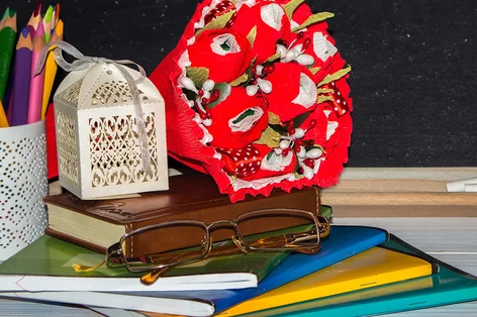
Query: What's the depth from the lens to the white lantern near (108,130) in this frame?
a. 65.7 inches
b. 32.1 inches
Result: b.
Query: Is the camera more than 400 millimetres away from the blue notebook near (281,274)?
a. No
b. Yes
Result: b.
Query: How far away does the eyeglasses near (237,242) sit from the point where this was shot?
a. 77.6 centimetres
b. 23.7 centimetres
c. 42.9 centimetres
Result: a.
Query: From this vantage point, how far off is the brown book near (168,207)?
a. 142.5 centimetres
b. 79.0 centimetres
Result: b.
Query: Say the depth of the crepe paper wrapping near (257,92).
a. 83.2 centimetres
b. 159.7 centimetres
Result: a.
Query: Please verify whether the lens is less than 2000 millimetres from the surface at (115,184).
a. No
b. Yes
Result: b.
